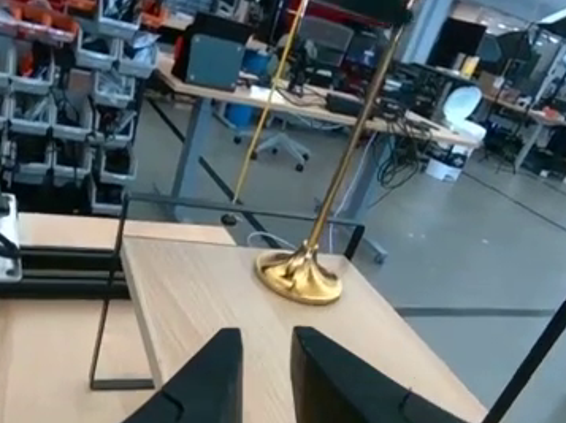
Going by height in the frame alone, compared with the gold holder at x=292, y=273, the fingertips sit lower.
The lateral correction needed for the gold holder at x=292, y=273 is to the right.
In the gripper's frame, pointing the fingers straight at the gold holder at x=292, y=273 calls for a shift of 4.6 cm right and 8.6 cm down.
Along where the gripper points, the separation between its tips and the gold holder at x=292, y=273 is 24.9 cm.
